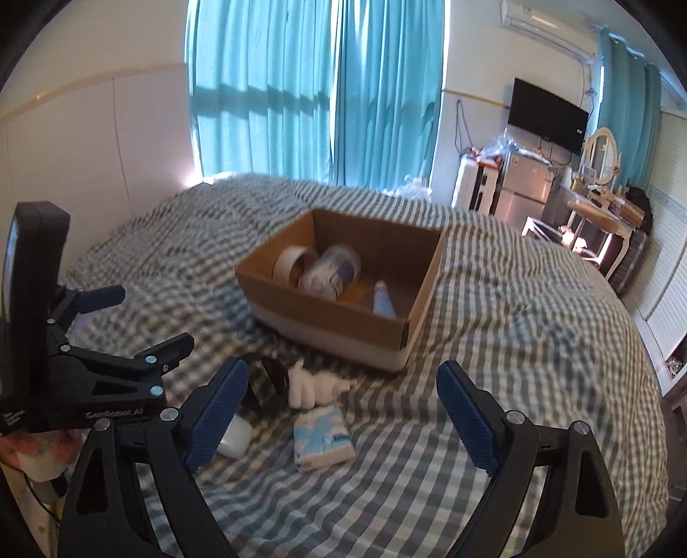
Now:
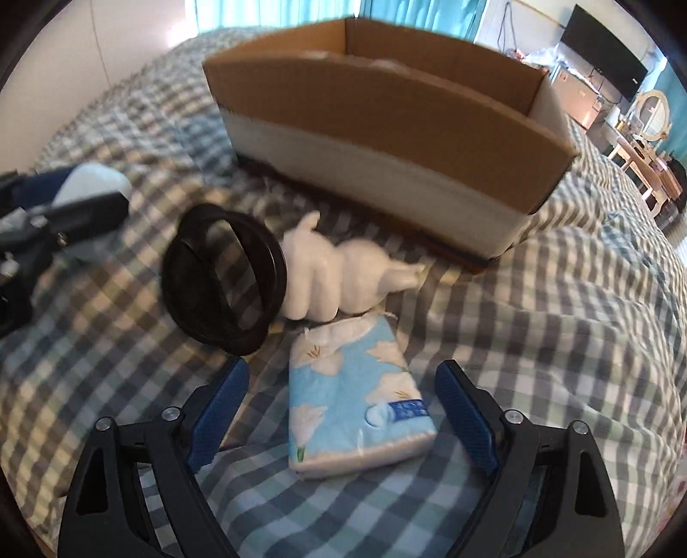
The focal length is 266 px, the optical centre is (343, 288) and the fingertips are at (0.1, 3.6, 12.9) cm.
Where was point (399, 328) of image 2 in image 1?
[348, 410]
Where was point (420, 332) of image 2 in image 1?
[359, 411]
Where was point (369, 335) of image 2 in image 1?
[328, 413]
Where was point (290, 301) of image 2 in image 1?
[292, 400]
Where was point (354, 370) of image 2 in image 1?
[320, 426]
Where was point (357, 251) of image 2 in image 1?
[321, 377]
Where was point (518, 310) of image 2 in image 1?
[405, 395]
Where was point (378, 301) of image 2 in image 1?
[335, 398]
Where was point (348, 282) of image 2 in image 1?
[318, 390]
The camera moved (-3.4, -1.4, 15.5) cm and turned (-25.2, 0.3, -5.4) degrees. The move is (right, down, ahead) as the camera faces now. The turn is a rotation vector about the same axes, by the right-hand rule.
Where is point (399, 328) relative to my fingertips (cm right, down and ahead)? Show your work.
In image 1: (348, 410)
Lens distortion: small
Corrected for the turn = (348, 410) rotated by (25.2, -0.3, 5.4) degrees = (341, 285)
Parallax in x = 341 - 399 = -58 px
Pixels from centre = 341 - 343 = -2 px
Depth = (focal length * move right - pixels from centre * move ahead) / parallax = (266 * (-3.4) - (-2) * 15.5) / (-58) = (-904.4 - (-31)) / (-58) = -873.4 / (-58) = 15.1 cm
Right of the camera = (x - centre x) * depth / focal length = (399 - 343) * 15.1 / 266 = 3.2 cm
Down from the camera = (y - centre y) * depth / focal length = (328 - 288) * 15.1 / 266 = 2.3 cm
From the fingertips = (right, down, depth) - fingertips = (3.2, 2.3, 15.1) - (0.1, 3.6, 12.9) = (3.1, -1.3, 2.2) cm
Between the fingers? no
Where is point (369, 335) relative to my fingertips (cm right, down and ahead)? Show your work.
In image 1: (328, 413)
Lens distortion: too large to triangulate
Depth ≈ 11.9 cm
Right of the camera = (x - centre x) * depth / focal length = (369 - 343) * 11.9 / 266 = 1.2 cm
Down from the camera = (y - centre y) * depth / focal length = (335 - 288) * 11.9 / 266 = 2.1 cm
From the fingertips = (right, down, depth) - fingertips = (1.2, 2.1, 11.9) - (0.1, 3.6, 12.9) = (1.1, -1.5, -1.0) cm
Between the fingers? maybe
